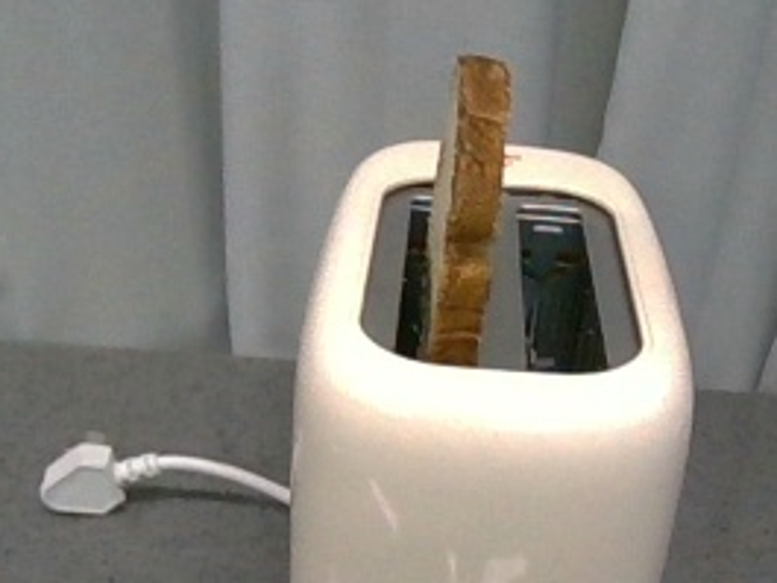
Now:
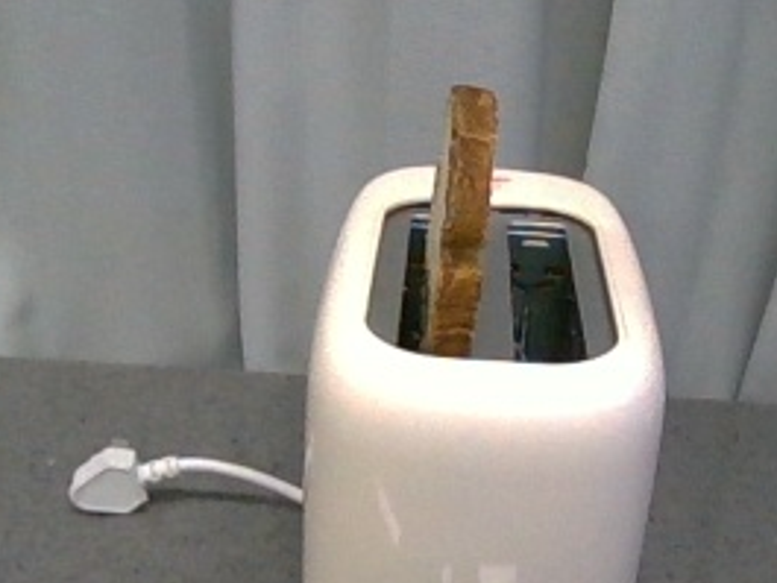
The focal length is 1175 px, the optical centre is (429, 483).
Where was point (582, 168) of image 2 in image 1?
[595, 142]
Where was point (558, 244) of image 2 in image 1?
[573, 230]
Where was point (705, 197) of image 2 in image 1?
[727, 176]
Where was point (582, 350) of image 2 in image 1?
[600, 352]
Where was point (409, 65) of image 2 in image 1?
[410, 29]
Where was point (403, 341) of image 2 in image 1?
[402, 341]
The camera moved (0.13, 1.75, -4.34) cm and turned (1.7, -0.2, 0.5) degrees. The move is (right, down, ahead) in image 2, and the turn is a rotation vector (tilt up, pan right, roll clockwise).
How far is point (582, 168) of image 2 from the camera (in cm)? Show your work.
Match in image 1: (595, 142)
Lens distortion: small
With the camera's turn undone = (595, 142) rotated by (-1.7, 0.2, -0.5) degrees = (595, 178)
Parallax in x = 595 − 582 = 13 px
Pixels from centre = 595 − 429 = 166 px
Depth = (focal length × move right − pixels from centre × move ahead) / parallax = (1175 × 0.13 − 166 × (-4.34)) / 13 = (152.75 − (-720.44)) / 13 = 873.19 / 13 = 67.2 cm
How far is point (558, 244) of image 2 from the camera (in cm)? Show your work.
Match in image 1: (573, 230)
Lens distortion: small
With the camera's turn undone = (573, 230) rotated by (-1.7, 0.2, -0.5) degrees = (574, 265)
Parallax in y = 265 − 244 = 21 px
Pixels from centre = 265 − 483 = -218 px
Depth = (focal length × move down − pixels from centre × move ahead) / parallax = (1175 × 1.75 − (-218) × (-4.34)) / 21 = (2056.25 − 946.12) / 21 = 1110.13 / 21 = 52.9 cm
